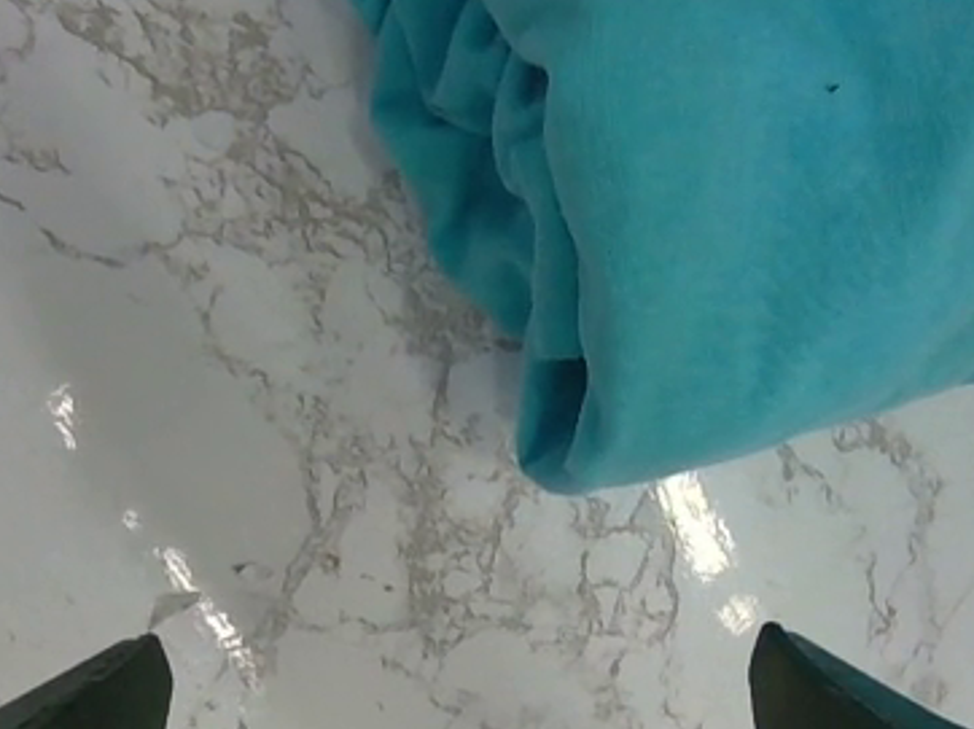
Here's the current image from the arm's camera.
<question>What's the sideways correction so the jaws line up with the cloth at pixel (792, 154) in cm?</question>
<answer>right 6.0 cm</answer>
<question>How far away from the viewer does the cloth sit in cm?</question>
<answer>18.6 cm</answer>
